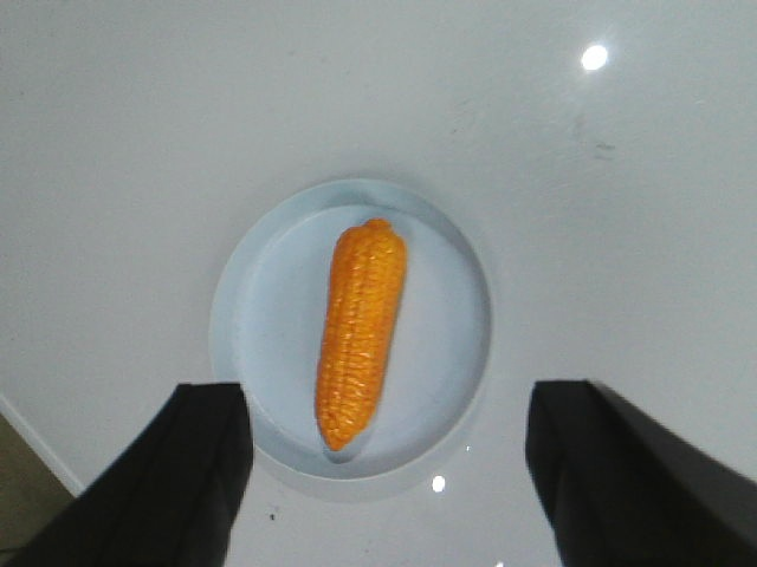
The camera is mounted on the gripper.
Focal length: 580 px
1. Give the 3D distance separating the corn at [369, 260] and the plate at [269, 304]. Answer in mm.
The distance is about 93 millimetres.
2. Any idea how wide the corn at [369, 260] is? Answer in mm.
40 millimetres or so.
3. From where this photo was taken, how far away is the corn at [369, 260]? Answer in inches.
Depth: 13.3 inches.
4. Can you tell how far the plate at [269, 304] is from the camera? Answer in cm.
Close to 39.4 centimetres.
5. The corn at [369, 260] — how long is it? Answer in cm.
Best guess, 13.5 centimetres.
